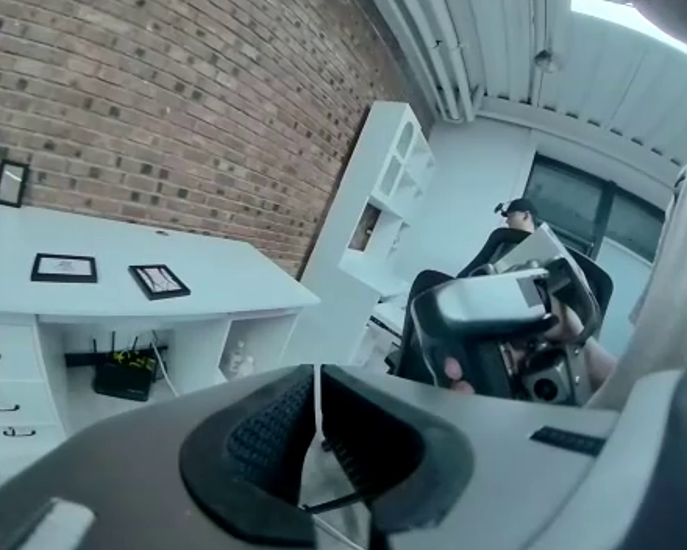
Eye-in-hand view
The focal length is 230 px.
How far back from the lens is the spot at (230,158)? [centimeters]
Roughly 94.3 cm
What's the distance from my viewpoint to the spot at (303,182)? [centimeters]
Roughly 136.6 cm
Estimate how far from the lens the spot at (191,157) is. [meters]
Roughly 0.800 m
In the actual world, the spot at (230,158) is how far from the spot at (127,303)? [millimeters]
Roughly 837 mm
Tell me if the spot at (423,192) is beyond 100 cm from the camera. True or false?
True
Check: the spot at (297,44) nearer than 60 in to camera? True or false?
True
